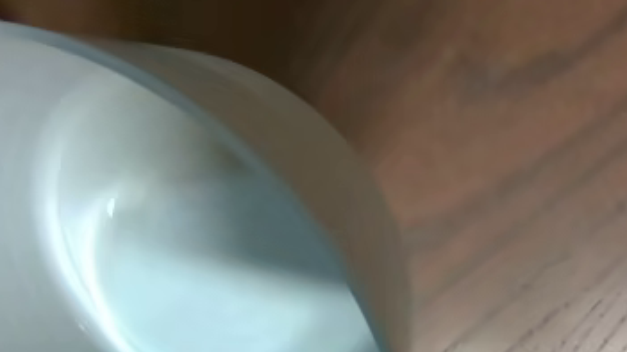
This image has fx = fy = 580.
- closest between point (x=140, y=345) and point (x=502, y=261): point (x=140, y=345)
- point (x=413, y=152) depth (from camera): 8.6 in
- estimated depth of point (x=242, y=267): 5.2 in
- closer to camera (point (x=267, y=335) vs point (x=415, y=209)): point (x=267, y=335)
- depth to point (x=590, y=170): 7.9 in
- point (x=267, y=335) / point (x=242, y=267) distance: 0.7 in
- point (x=413, y=152) / point (x=415, y=209) distance: 0.9 in
